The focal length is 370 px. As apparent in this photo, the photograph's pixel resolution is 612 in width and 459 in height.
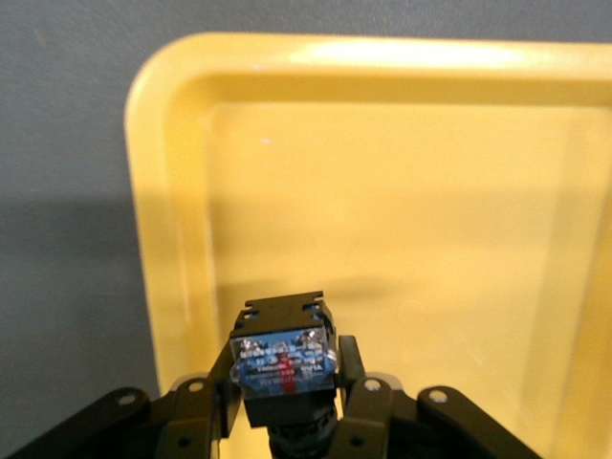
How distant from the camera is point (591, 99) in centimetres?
18.2

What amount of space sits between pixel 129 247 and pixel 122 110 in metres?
0.068

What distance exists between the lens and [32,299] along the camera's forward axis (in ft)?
0.639

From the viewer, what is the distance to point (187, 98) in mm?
149

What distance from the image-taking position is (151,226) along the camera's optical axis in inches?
6.12

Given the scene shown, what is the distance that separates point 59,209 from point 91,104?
5.5 centimetres

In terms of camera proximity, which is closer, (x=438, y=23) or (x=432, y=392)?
(x=432, y=392)

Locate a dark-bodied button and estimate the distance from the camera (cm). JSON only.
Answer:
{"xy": [284, 368], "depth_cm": 12.1}

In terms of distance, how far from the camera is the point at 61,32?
0.163 meters

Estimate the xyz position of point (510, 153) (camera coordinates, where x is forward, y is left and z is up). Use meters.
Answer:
(0.193, -0.106, 0.041)

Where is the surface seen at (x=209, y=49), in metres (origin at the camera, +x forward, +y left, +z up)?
(0.140, 0.038, 0.069)

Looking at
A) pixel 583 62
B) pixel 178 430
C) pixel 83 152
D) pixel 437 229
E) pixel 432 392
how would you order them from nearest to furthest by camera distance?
pixel 178 430
pixel 432 392
pixel 583 62
pixel 83 152
pixel 437 229

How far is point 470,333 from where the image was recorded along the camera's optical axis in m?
0.220

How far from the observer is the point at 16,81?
0.548 feet

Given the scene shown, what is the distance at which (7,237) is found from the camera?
0.607ft

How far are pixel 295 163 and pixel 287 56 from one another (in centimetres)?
5.3

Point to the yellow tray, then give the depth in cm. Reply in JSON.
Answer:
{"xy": [172, 192], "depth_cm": 15.5}

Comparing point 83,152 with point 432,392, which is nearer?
point 432,392
